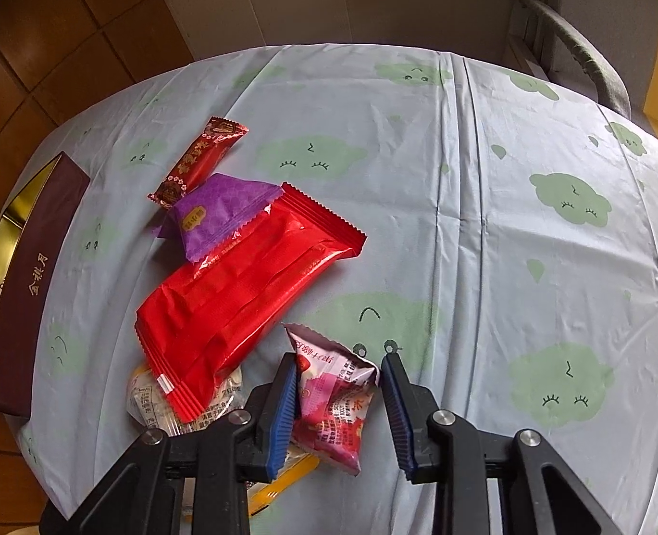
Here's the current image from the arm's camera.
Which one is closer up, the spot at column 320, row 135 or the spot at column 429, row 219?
The spot at column 429, row 219.
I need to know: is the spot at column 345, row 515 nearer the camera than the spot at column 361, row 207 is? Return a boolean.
True
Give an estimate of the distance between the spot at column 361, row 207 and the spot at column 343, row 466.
12.8 cm.
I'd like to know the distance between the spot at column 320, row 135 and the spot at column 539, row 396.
20.3 cm.
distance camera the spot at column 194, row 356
10.5 cm.
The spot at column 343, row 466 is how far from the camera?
9.4 cm.
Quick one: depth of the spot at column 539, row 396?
10.4 cm.
